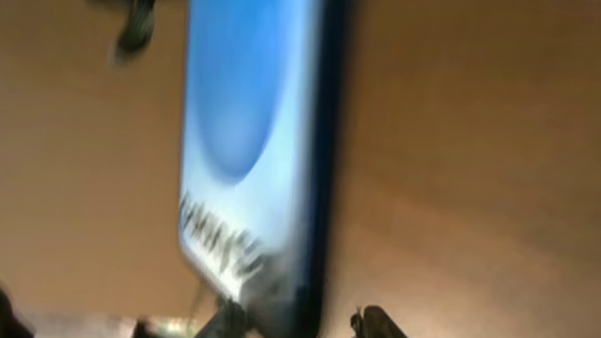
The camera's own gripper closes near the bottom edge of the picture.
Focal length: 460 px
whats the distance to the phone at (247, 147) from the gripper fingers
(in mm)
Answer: about 39 millimeters
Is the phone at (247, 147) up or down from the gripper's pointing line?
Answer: up
